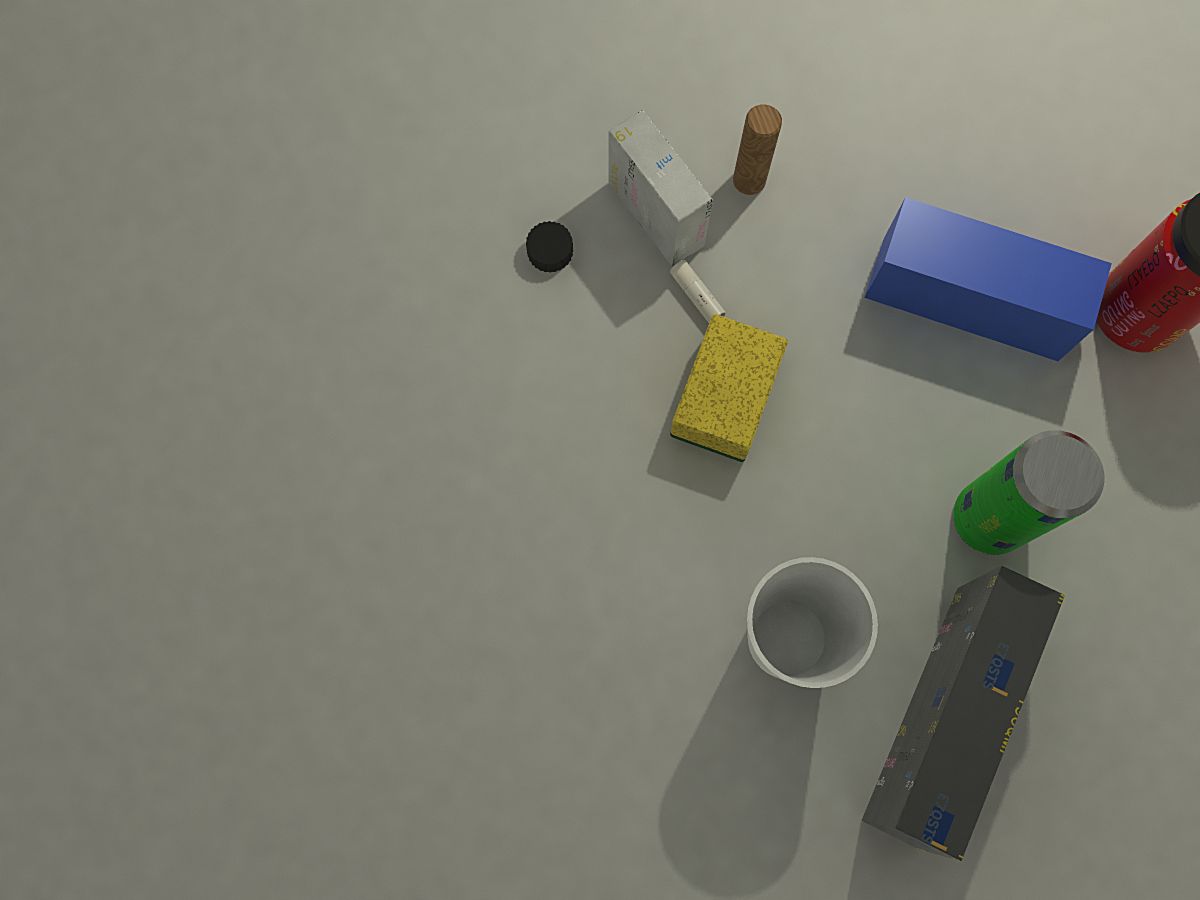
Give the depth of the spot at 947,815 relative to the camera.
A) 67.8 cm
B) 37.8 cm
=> A
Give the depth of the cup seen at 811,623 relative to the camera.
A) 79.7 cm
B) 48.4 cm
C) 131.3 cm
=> A
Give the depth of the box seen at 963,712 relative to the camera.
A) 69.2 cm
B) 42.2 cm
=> A
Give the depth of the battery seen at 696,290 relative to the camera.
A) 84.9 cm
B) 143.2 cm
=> A
